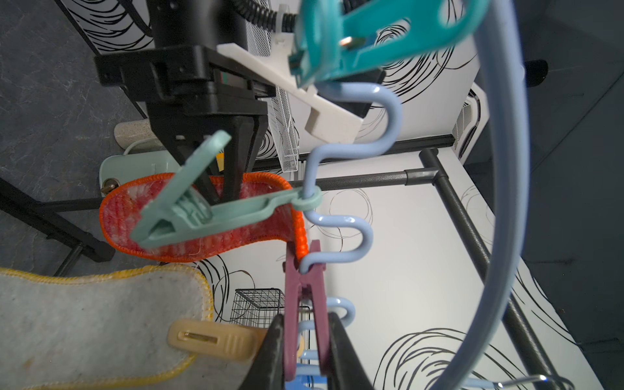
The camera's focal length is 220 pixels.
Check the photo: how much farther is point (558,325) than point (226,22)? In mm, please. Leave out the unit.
315
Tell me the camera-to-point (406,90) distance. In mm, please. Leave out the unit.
639
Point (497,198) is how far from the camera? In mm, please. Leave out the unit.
67
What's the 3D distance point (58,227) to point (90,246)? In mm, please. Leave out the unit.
61
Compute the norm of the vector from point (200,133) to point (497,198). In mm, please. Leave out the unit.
150
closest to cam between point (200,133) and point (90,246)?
point (200,133)
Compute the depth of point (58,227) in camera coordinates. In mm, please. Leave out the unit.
369
